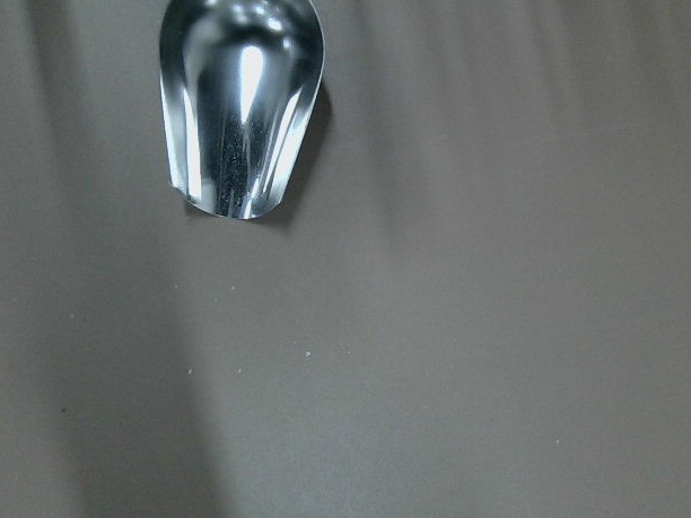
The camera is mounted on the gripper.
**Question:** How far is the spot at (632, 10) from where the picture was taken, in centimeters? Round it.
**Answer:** About 37 cm

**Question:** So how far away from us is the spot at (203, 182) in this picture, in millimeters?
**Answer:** About 326 mm

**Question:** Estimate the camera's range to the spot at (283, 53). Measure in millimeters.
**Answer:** About 321 mm

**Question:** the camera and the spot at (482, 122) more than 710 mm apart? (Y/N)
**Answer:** N

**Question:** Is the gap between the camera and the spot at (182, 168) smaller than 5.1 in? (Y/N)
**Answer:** N

